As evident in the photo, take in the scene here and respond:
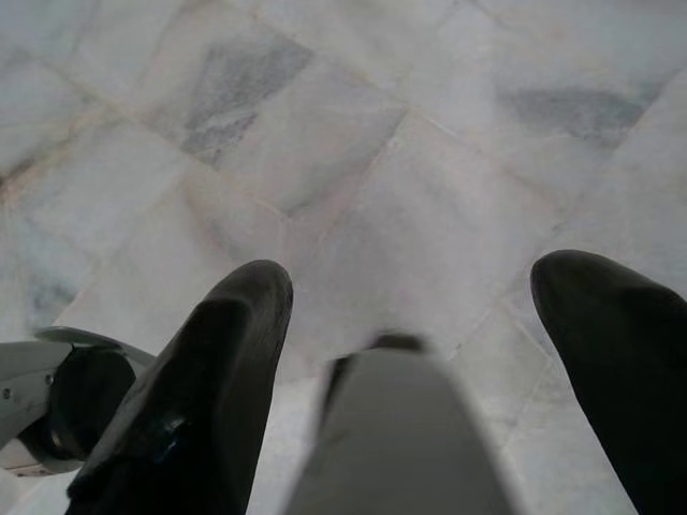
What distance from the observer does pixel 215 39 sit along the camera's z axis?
27.86 inches

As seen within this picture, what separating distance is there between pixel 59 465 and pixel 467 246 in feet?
1.688

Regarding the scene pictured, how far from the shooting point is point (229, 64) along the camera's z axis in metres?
0.699

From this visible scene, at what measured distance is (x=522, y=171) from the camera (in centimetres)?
62.2

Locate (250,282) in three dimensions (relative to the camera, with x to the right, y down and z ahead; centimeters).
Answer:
(-1.7, 0.6, 8.1)

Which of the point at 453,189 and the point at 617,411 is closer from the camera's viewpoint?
the point at 617,411

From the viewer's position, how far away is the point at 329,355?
2.047 ft

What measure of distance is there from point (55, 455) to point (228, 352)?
0.320m

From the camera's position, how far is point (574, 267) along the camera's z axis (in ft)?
0.292

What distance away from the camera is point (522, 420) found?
0.580 meters

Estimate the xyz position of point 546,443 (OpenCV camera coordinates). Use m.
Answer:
(0.270, 0.254, 0.573)

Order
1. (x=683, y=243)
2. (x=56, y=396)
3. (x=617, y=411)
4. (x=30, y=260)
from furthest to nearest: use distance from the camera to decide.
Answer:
(x=30, y=260)
(x=683, y=243)
(x=56, y=396)
(x=617, y=411)

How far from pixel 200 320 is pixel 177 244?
2.157 ft

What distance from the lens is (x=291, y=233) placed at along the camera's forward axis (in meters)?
0.658

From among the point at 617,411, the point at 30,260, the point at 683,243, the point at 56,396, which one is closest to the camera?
the point at 617,411

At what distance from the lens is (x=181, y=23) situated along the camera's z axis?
722mm

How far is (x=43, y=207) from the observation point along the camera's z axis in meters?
0.725

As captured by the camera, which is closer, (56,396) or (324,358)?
(56,396)

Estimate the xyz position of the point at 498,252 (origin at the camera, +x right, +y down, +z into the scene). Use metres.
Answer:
(0.219, 0.001, 0.611)

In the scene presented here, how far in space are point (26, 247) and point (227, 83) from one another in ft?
1.417

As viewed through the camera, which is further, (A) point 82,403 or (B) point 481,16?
(B) point 481,16

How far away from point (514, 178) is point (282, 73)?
0.389 metres

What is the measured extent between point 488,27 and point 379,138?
0.236 m
